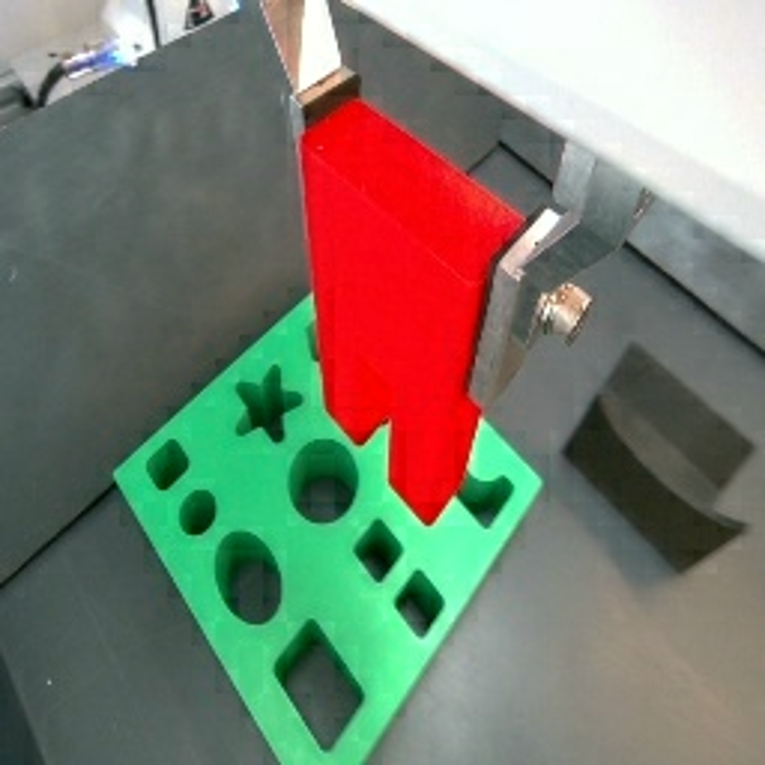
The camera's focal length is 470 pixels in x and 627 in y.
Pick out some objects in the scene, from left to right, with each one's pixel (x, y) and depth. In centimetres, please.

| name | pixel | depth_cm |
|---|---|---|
| green shape sorter board | [321, 596] | 31.9 |
| black curved block | [646, 443] | 43.6 |

